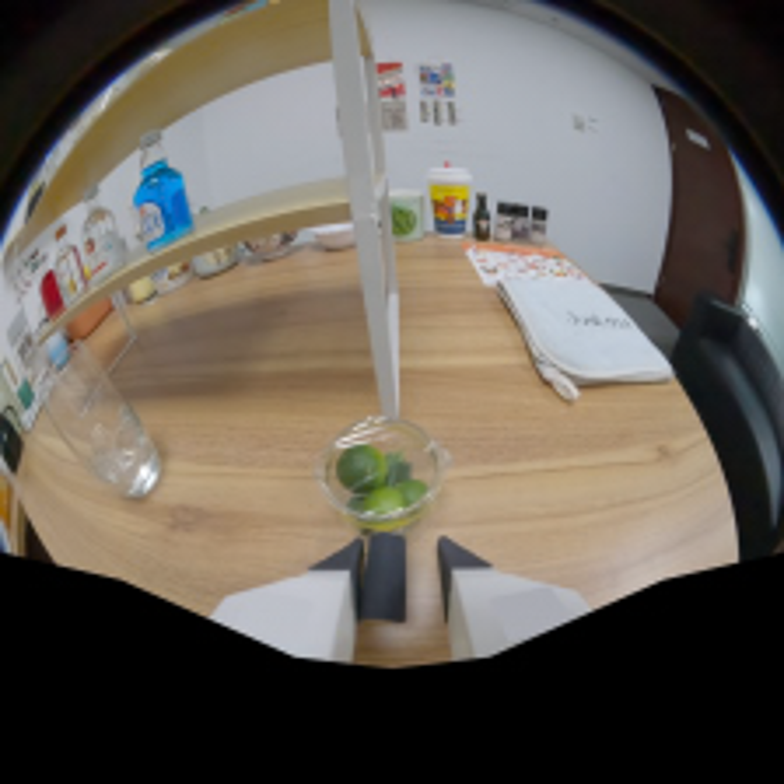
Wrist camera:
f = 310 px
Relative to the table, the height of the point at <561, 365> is 20 mm.
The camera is 181 mm above the table.
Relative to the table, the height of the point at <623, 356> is 19 mm.
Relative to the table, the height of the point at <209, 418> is 0 mm.
